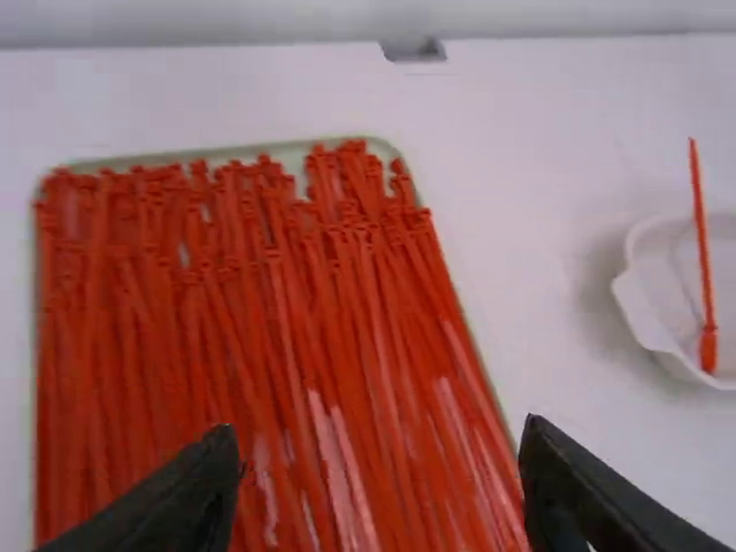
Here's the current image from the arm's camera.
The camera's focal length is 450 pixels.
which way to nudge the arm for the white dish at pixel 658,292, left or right Right, judging by the image.
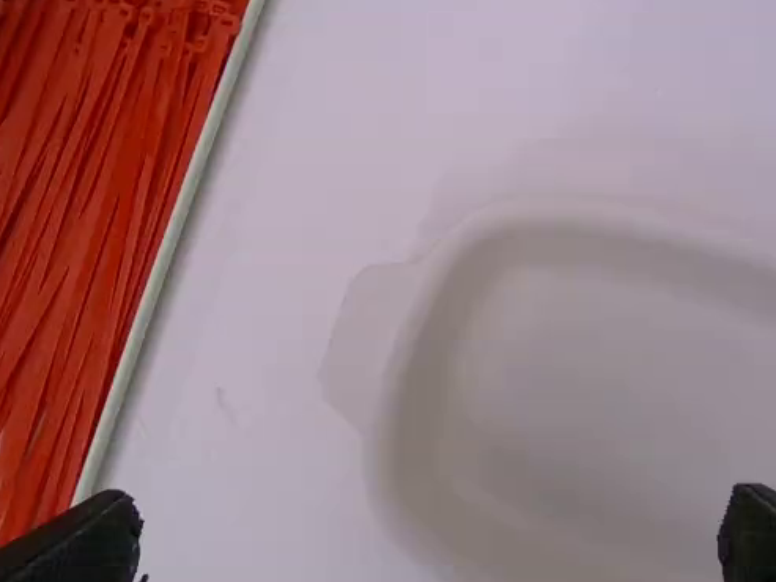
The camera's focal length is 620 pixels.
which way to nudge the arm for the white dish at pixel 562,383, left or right Right, judging by the image.
